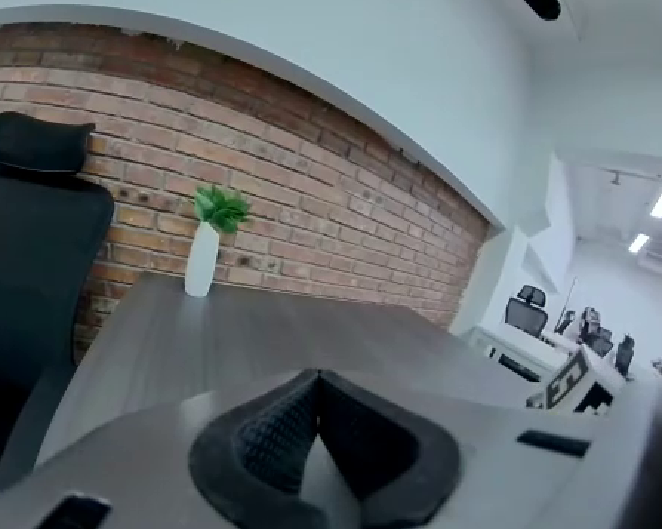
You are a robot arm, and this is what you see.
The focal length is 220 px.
Operator: Checking: how far is the point at x=304, y=147 from my camera right now? Use centimetres. Just the number.
Robot: 69.1
Operator: Checking: how far is the point at x=458, y=298 from my camera right now? Use centimetres. Just the number.
Robot: 150.9
Operator: Checking: how far is the plant at x=202, y=260 from my camera right now? Use centimetres. Just the number.
Robot: 52.4
Operator: Checking: how far is the point at x=405, y=172 from my camera right now? Use centimetres. Just the number.
Robot: 93.2
Operator: Checking: how far is the point at x=381, y=254 from my camera right now? Use centimetres. Just the number.
Robot: 99.5
Operator: Checking: how far is the point at x=502, y=231 from my camera right now? Use centimetres. Just the number.
Robot: 138.6
Operator: Camera-to-point at x=228, y=231 range? Use centimetres. Just the number.
Robot: 53.6
Operator: How far do you reckon the plant at x=202, y=260 is from the point at x=267, y=258? Use centimetres. Just the number.
Robot: 24.7
